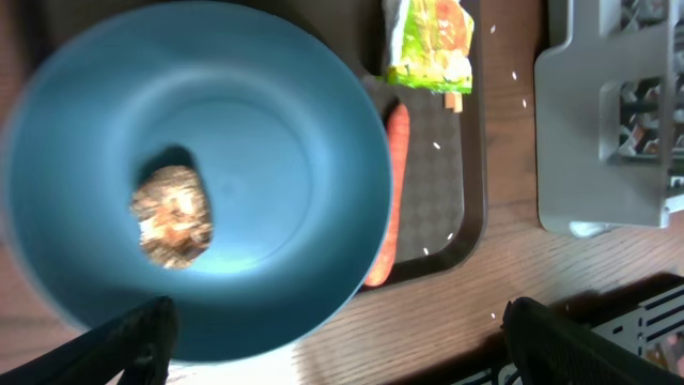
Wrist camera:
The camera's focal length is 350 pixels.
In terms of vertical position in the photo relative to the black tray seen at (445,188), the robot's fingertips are further down.
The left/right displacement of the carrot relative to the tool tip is 42 mm to the right.
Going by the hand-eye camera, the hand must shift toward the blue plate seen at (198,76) up.
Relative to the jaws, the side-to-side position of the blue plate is 91 mm to the left.
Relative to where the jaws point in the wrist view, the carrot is 6 mm up.
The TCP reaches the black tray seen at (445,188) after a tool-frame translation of 86 mm to the right, 55 mm down and 197 mm forward.
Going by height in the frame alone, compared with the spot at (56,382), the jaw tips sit higher.
